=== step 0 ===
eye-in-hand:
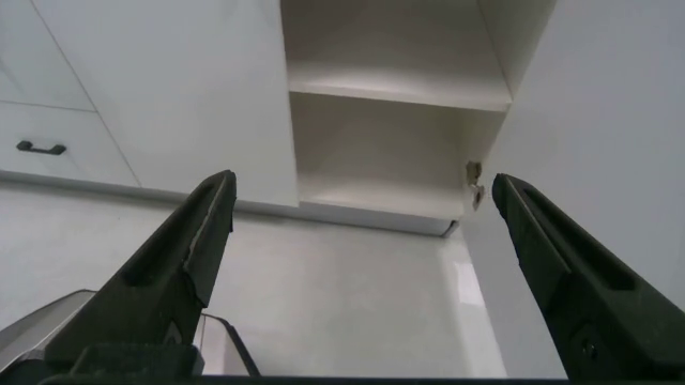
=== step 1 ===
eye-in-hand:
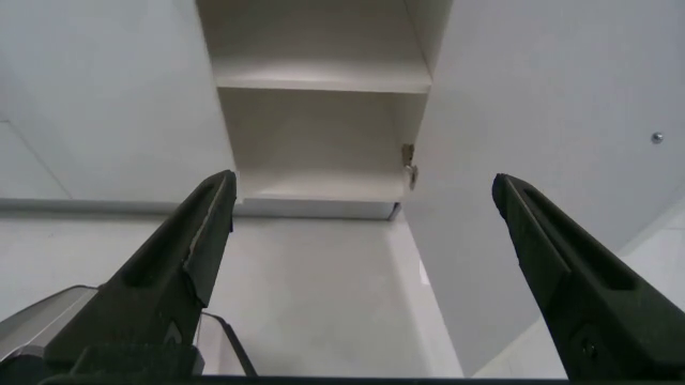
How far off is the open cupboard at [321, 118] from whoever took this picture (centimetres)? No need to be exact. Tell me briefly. Roughly 95 cm from the viewpoint.
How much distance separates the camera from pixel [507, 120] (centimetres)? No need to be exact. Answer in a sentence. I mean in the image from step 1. Pixel [507, 120] sits about 38 cm away.
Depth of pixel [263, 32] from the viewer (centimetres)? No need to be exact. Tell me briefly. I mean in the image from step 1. Somewhere near 69 cm.
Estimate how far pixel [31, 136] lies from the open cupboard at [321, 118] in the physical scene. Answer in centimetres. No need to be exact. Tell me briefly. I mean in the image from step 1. Around 61 cm, point to point.
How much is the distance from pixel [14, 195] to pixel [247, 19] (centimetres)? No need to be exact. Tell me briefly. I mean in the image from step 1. Just about 65 cm.
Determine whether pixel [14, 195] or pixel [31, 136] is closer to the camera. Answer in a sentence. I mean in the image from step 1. Pixel [31, 136] is nearer the lens.
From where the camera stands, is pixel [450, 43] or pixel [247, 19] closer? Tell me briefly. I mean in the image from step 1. Should be pixel [450, 43].
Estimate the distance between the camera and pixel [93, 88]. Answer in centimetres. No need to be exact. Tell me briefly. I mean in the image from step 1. Depth: 57 cm.
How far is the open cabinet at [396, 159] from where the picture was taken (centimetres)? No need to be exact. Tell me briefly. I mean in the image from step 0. Maybe 87 cm.
